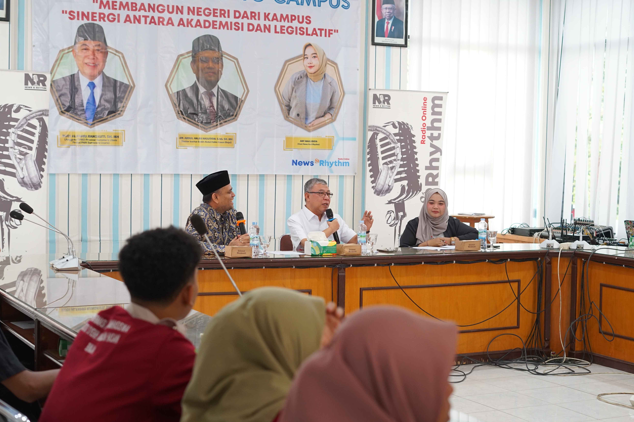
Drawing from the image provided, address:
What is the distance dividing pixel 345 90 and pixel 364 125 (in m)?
0.40

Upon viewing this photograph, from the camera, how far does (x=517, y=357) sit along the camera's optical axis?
15.3ft

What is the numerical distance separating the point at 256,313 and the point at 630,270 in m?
3.90

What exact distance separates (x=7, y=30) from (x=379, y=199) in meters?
3.51

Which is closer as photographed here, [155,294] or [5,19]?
[155,294]

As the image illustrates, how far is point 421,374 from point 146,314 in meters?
0.76

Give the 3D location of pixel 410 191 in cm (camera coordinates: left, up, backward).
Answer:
(-90, 19, -633)

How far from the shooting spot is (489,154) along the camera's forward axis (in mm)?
7011

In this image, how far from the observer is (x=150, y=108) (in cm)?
571

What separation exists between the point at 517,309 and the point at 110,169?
348 cm

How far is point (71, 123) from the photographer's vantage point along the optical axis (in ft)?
17.9

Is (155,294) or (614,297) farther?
(614,297)

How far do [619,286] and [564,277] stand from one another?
0.40m

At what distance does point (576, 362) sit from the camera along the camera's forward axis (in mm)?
4632

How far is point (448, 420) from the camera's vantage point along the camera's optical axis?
95cm

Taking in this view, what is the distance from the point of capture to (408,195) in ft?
20.8

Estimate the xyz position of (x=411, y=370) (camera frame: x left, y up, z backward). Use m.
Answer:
(-0.12, -0.20, -0.85)

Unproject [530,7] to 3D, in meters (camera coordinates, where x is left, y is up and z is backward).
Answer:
(-2.29, 2.19, -7.03)

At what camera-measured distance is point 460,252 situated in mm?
4503

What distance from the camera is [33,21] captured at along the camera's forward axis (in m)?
5.36

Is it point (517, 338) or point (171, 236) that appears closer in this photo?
point (171, 236)

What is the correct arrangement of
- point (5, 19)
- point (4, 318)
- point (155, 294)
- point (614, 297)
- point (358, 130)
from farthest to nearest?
point (358, 130), point (5, 19), point (614, 297), point (4, 318), point (155, 294)

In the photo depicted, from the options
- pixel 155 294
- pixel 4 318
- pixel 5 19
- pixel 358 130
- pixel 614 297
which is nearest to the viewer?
pixel 155 294
